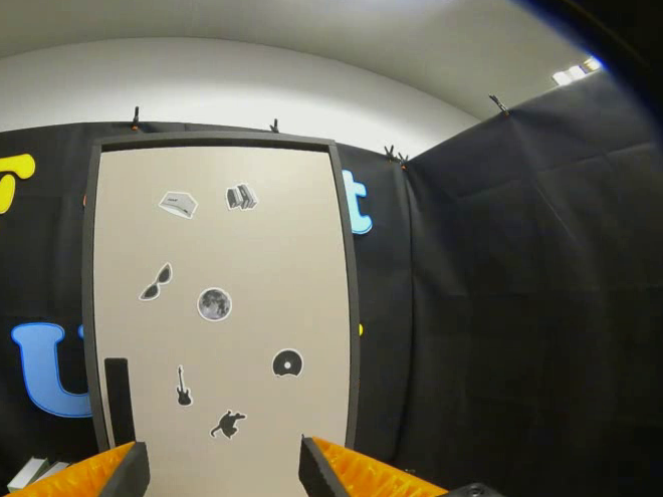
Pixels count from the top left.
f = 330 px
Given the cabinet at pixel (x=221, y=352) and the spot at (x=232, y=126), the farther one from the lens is the spot at (x=232, y=126).
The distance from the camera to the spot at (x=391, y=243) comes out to 50.6 inches.
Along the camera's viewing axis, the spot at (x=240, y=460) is 13.2 inches out.
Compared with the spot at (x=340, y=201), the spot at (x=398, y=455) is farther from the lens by 25.0 inches.
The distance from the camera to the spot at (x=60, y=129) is 27.4 inches.
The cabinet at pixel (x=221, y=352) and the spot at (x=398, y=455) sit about 47.3 inches from each other.
